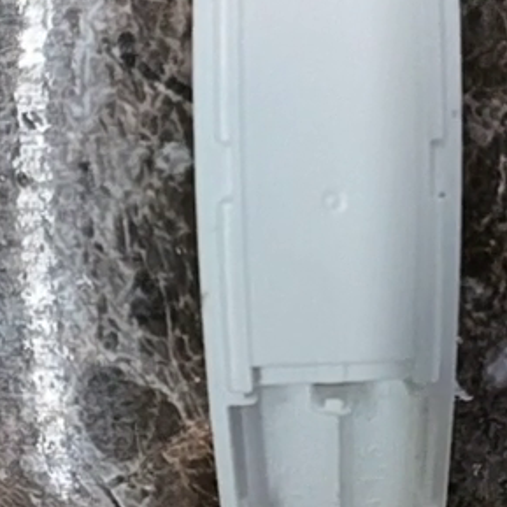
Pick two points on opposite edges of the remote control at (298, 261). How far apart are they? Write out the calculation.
Actual size ≈ 2.8 cm
Edges: (200, 261), (458, 261)
Apparent size = 458 - 200 = 258 px
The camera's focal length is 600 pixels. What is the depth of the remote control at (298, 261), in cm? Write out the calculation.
Distance from the camera = focal length * actual size / apparent size = 600 * 2.8 / 258 = 6.5 cm
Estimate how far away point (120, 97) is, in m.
0.08
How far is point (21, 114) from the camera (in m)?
0.08
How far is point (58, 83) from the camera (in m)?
0.08
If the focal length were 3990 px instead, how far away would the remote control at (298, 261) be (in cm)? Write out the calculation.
Distance from the camera = focal length * actual size / apparent size = 3990 * 2.8 / 258 = 43.3 cm
